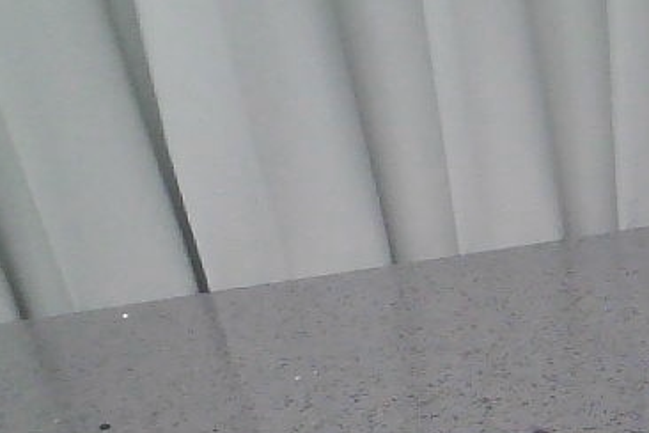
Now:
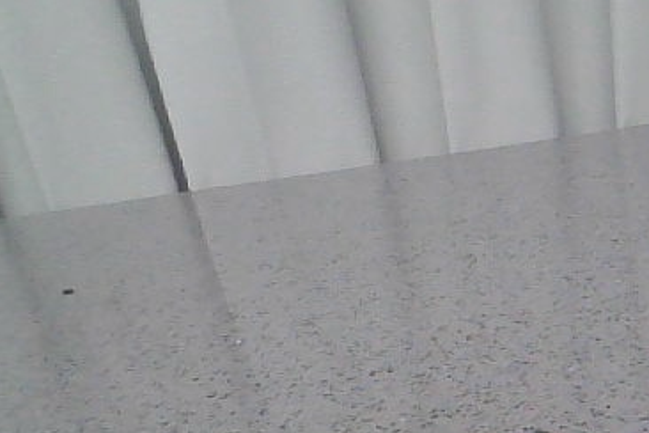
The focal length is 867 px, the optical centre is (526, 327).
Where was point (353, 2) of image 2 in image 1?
[367, 117]
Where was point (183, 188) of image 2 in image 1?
[203, 290]
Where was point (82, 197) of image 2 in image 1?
[107, 301]
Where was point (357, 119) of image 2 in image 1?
[371, 226]
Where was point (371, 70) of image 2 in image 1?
[384, 178]
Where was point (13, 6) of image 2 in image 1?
[41, 128]
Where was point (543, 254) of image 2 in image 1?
[554, 405]
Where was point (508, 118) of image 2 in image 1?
[514, 222]
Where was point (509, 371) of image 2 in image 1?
out of view
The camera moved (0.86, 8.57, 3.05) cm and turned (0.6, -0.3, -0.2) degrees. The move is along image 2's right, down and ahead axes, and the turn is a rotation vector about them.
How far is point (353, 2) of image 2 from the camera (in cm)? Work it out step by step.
In image 1: (367, 117)
Lens distortion: small
Corrected for the turn = (367, 117) rotated by (-0.6, 0.3, 0.2) degrees = (373, 126)
Disparity in y = 126 - 2 = 124 px
Pixels from centre = 126 - 327 = -201 px
Depth = (focal length * move down - pixels from centre * move ahead) / disparity = (867 * 8.57 - (-201) * 3.05) / 124 = (7430.19 - (-613.05)) / 124 = 8043.24 / 124 = 64.9 cm
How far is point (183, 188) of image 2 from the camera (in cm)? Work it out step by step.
In image 1: (203, 290)
Lens distortion: small
Corrected for the turn = (203, 290) rotated by (-0.6, 0.3, 0.2) degrees = (208, 298)
Disparity in y = 298 - 188 = 110 px
Pixels from centre = 298 - 327 = -29 px
Depth = (focal length * move down - pixels from centre * move ahead) / disparity = (867 * 8.57 - (-29) * 3.05) / 110 = (7430.19 - (-88.45)) / 110 = 7518.64 / 110 = 68.4 cm
